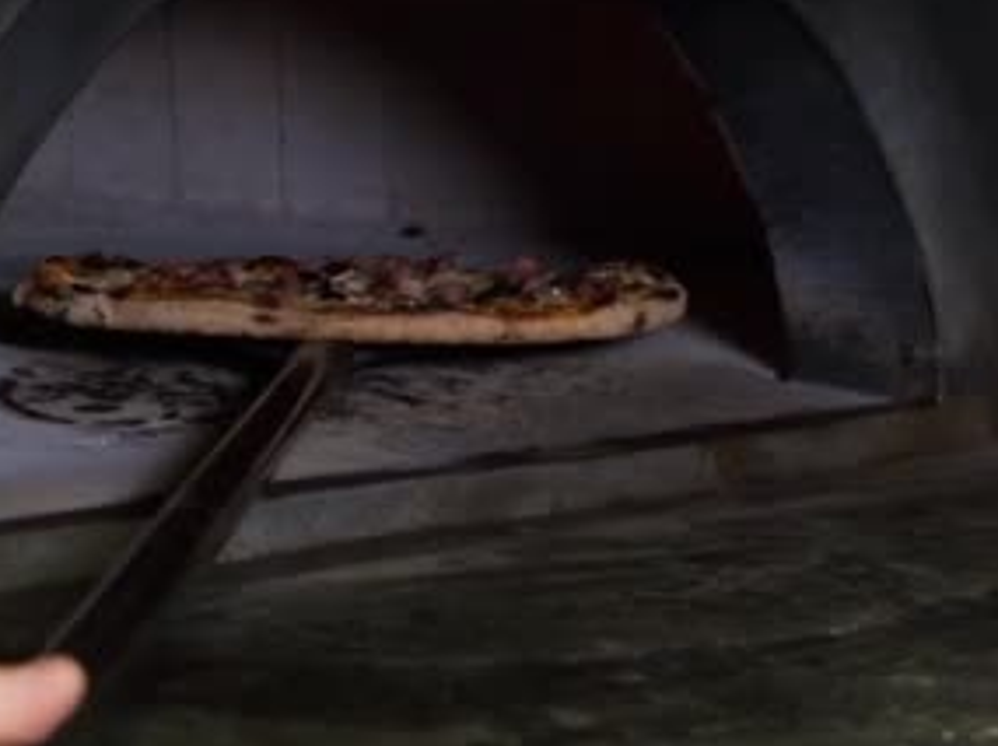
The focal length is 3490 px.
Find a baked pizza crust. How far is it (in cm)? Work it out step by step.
Location: (348, 323)
Edge pixels: (12, 295), (677, 316)
Size in pixels = sqrt((677 - 12)^2 + (316 - 295)^2) = 665 px
True size ≈ 30.4 cm
Depth = focal length * true size / size in pixels = 3490 * 30.4 / 665 = 159.5 cm
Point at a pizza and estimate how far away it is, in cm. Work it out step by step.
Location: (355, 295)
Edge pixels: (12, 295), (684, 302)
Size in pixels = sqrt((684 - 12)^2 + (302 - 295)^2) = 672 px
True size ≈ 31.4 cm
Depth = focal length * true size / size in pixels = 3490 * 31.4 / 672 = 163.1 cm
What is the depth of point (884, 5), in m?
1.55
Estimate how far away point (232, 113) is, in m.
2.17
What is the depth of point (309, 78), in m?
2.15
